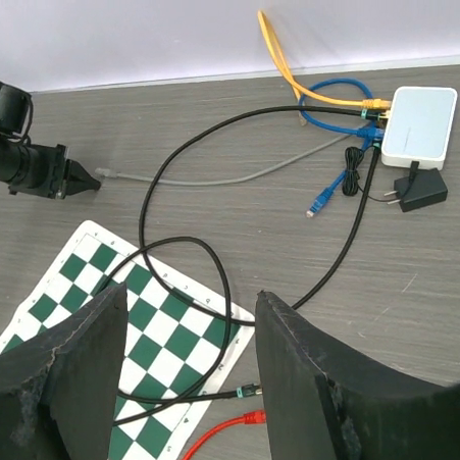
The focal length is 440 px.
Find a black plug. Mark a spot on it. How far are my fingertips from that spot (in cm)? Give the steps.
Where the fingertips would meet: pixel (186, 296), depth ≈ 14.9 cm
Black plug: pixel (419, 189), depth ≈ 50.9 cm
Forward = object depth - fingertip depth = 50.9 - 14.9 = 36.0 cm
Right of the fingertips ≈ 26.4 cm
Down from the fingertips ≈ -8.3 cm
Total distance = √(forward² + right² + down²) = √(36.0² + 26.4² + (-8.3)²) = 45.4 cm
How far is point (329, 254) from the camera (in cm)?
54.2
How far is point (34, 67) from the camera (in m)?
0.848
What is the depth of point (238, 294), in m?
0.563
